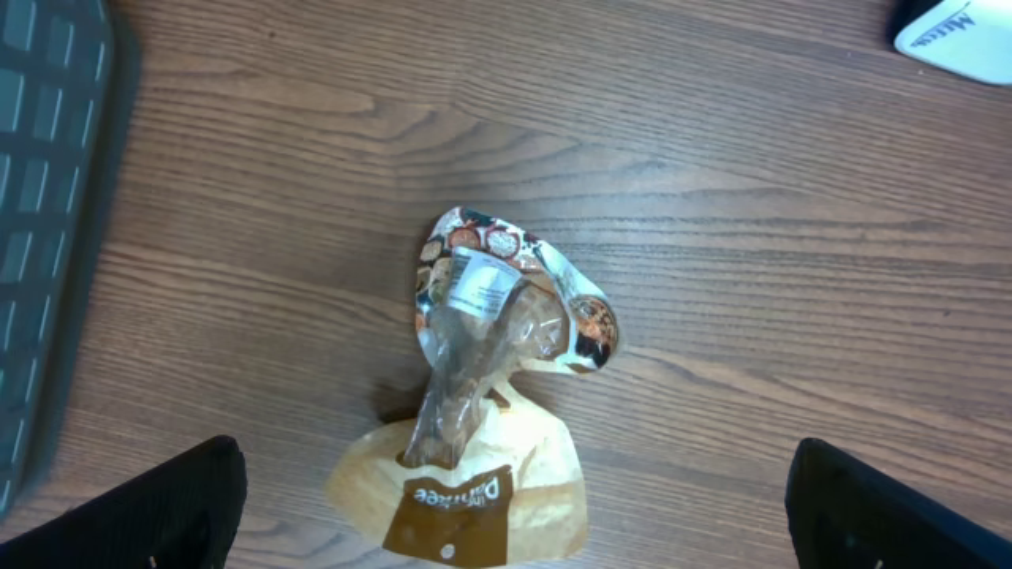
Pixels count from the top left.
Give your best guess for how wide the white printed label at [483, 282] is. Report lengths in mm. 33
